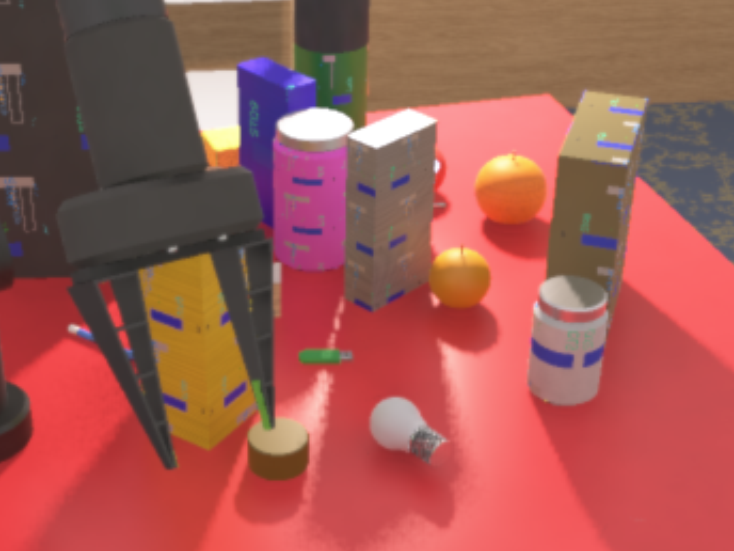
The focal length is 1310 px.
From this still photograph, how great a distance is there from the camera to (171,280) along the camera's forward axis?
103.4cm

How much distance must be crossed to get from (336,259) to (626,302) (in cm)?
29.7

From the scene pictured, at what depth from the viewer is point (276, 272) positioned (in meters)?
1.283

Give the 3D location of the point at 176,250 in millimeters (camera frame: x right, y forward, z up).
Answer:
(-92, 625, 12)

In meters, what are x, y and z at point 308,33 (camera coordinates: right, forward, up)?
(-0.066, 1.476, 0.274)

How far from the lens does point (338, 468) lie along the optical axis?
3.561 ft

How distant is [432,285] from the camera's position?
1293 mm

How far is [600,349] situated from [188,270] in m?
0.373

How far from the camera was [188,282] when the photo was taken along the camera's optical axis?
1025mm

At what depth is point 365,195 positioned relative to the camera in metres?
1.239

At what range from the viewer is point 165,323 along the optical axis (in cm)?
106.1

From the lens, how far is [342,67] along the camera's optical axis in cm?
149.1

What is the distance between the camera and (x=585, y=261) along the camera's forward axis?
1.193 m

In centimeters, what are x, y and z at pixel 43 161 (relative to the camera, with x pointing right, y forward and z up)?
(-31.8, 127.1, 11.2)
